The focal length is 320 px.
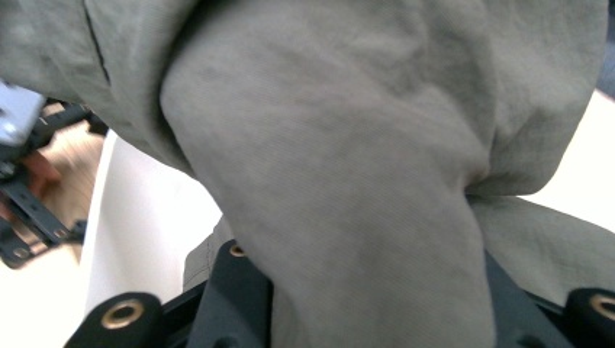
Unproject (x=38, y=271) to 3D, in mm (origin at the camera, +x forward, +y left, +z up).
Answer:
(259, 222, -81)

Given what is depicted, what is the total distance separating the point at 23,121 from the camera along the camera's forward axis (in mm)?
215

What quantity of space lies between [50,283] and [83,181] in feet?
0.292

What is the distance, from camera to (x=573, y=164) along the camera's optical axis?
290 millimetres

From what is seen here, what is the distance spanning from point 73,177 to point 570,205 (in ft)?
1.467

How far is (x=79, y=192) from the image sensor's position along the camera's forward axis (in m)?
0.283

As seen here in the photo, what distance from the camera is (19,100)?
21.7 cm

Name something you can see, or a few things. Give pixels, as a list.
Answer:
- cloth (341, 158)

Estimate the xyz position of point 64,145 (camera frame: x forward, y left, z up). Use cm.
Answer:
(30.8, 23.8, 2.7)

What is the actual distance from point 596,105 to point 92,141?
51.3 centimetres

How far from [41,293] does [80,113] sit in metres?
0.149

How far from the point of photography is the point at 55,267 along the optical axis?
0.261 meters

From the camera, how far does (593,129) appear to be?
0.307 m

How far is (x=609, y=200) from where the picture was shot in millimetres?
272

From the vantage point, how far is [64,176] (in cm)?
29.0
